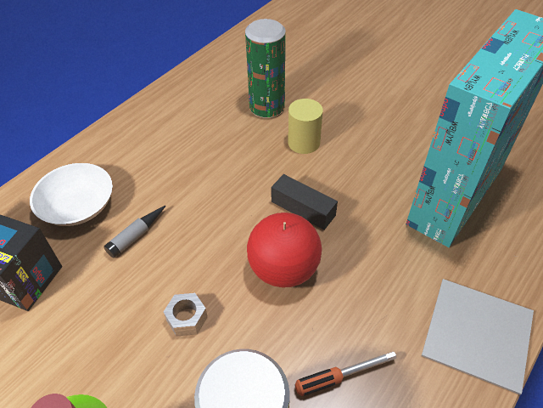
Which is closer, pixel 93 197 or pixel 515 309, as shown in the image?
pixel 515 309

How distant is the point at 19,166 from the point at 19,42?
833 mm

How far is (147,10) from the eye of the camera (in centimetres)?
258.7

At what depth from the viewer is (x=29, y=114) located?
82.48 inches

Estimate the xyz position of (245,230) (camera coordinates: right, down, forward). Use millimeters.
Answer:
(-32, 33, 634)

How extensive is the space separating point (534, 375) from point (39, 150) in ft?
5.958

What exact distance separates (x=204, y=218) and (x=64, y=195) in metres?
0.189

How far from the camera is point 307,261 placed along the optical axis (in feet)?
1.761

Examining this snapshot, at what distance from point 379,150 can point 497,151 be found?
203mm

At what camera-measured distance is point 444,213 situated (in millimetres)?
582

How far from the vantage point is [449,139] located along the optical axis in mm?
513

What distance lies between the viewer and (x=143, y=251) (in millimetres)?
616

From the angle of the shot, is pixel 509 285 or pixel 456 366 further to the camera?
pixel 509 285

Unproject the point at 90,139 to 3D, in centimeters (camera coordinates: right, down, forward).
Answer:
(-25.9, -9.2, 74.0)

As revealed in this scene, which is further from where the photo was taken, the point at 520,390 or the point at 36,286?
the point at 36,286

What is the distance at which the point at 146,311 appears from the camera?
0.566 meters

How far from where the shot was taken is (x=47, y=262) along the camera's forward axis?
57.3 centimetres

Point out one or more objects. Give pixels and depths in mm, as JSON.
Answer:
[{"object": "cylinder", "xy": [305, 126], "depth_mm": 678}, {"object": "can", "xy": [265, 67], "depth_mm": 691}]
